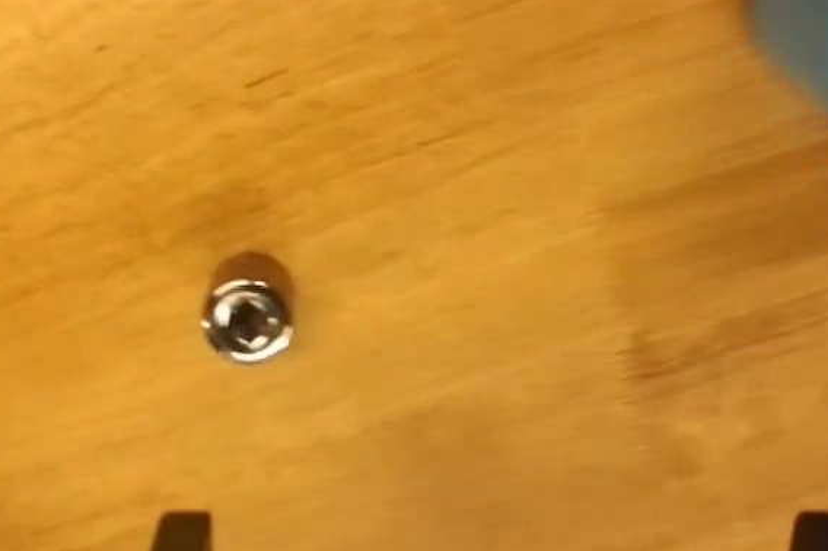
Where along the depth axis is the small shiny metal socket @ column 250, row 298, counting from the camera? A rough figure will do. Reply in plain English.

The distance from the camera to the small shiny metal socket @ column 250, row 298 is 311 mm.

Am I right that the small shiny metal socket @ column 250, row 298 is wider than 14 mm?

Yes.

